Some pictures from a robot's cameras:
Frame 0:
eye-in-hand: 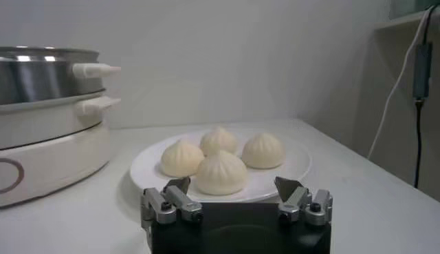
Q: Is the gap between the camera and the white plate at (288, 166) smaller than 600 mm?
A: Yes
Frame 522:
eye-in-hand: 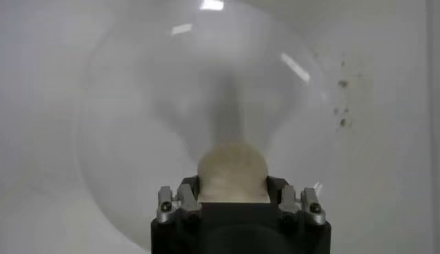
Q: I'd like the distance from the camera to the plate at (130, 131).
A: About 277 mm
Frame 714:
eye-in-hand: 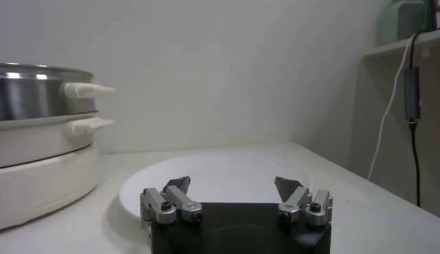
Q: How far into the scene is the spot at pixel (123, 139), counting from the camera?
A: About 726 mm
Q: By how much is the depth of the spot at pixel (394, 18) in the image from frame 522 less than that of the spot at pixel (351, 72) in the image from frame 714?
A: 367 mm
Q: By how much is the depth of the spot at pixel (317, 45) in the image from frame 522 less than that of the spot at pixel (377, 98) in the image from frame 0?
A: 416 mm
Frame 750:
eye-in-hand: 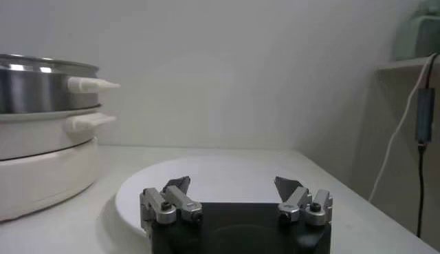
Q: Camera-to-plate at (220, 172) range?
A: About 489 mm
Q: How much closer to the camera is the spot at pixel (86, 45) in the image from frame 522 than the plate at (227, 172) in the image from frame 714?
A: 192 mm
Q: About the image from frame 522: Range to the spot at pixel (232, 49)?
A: About 297 mm
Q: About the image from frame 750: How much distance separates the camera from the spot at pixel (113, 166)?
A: About 539 mm
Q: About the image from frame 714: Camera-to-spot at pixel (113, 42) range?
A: About 683 mm
